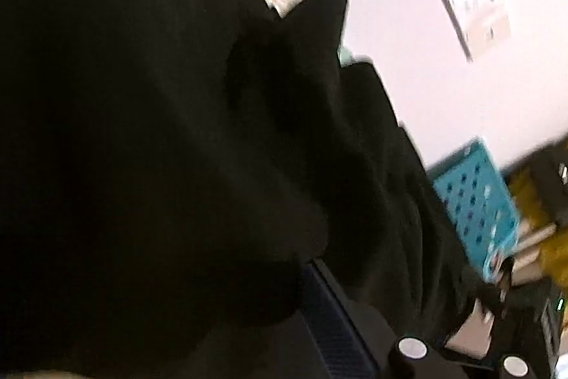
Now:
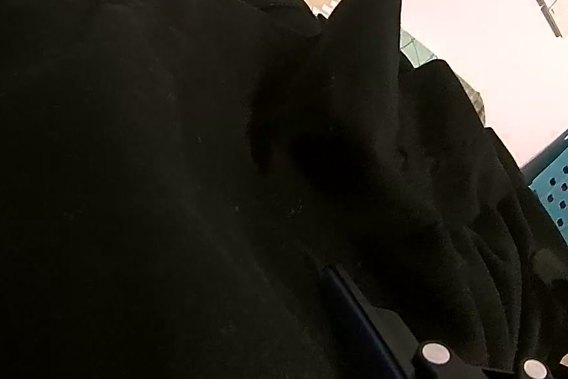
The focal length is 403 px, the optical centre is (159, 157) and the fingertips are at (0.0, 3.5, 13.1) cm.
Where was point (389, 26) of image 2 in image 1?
[337, 27]
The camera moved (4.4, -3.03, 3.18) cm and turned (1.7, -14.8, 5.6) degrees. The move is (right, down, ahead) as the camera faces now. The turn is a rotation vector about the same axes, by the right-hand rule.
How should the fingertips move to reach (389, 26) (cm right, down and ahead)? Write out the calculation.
In image 1: (337, 27)
Lens distortion: too large to triangulate
Depth ≈ 13.7 cm
Right of the camera ≈ 9.3 cm
Down from the camera ≈ -5.3 cm
Offset = (right, down, depth) − fingertips = (9.3, -5.3, 13.7) − (0.0, 3.5, 13.1) = (9.3, -8.8, 0.6) cm
Is that point where the fingertips would close? no
